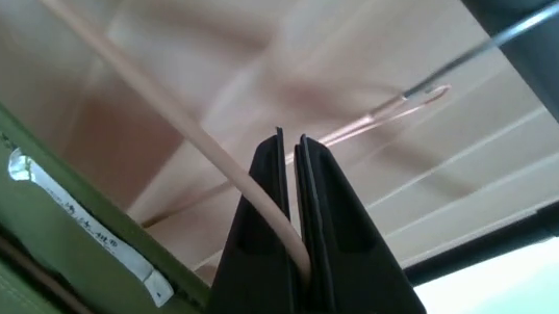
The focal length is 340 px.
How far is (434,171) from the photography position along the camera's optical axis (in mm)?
581

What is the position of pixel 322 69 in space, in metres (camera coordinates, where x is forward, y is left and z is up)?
(0.348, -0.044, 0.090)

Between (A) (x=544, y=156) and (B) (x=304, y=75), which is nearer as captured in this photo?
(B) (x=304, y=75)

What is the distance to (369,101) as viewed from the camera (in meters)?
0.39

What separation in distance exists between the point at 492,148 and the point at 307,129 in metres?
0.32

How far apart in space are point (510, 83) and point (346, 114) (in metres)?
0.20

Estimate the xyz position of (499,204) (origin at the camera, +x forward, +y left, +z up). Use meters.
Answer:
(0.681, -0.443, -0.096)

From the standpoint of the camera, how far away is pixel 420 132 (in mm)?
476

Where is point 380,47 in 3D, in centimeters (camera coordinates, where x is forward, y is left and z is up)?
(32.9, -9.8, 10.6)

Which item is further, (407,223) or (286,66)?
(407,223)

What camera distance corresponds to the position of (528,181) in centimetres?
62.4

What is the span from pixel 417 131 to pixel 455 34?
0.17 m

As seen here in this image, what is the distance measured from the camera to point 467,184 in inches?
24.66

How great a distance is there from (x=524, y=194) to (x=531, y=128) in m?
0.22

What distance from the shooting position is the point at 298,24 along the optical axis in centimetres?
30.9

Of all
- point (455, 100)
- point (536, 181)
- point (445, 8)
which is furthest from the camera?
point (536, 181)

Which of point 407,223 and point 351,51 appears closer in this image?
point 351,51

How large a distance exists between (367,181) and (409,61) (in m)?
0.27

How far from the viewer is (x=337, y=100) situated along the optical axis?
1.265 feet

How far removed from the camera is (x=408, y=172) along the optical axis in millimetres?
567

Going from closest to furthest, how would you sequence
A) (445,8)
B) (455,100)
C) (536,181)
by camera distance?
(445,8) < (455,100) < (536,181)

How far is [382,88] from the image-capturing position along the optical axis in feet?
1.24

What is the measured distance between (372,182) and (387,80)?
25.3 cm
